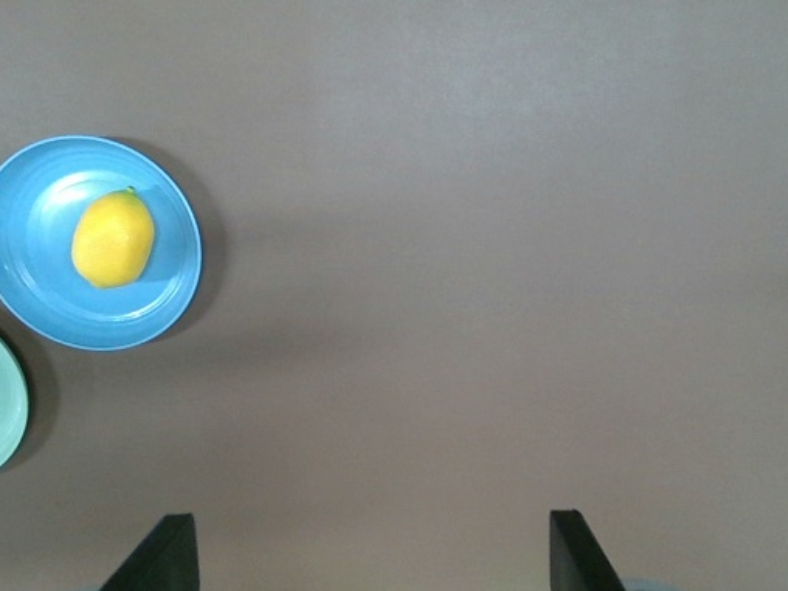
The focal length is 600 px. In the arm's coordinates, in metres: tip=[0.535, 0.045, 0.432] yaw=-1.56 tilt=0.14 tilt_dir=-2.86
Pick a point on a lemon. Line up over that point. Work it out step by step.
Lemon: pixel (117, 230)
Where the gripper would land: (382, 253)
Gap right in the image ≈ -0.219 m
Gap up in the image ≈ 0.035 m
Image right, in the arm's axes = (cos(yaw), sin(yaw)) = (cos(-1.56), sin(-1.56)) = (0.011, -1.000)
Image up, in the arm's axes = (-sin(yaw), cos(yaw)) = (1.000, 0.011)
Move = gap right × image right + gap up × image up = -0.219 × (0.011, -1.000) + 0.035 × (1.000, 0.011) = (0.033, 0.219) m
Target = tip + move = (0.535, 0.045) + (0.033, 0.219) = (0.568, 0.264) m
Length of the move = √(0.033² + 0.219²) = 0.221 m
Already lined up (within 0.02 m)? 0.221 ≥ 0.02, so no
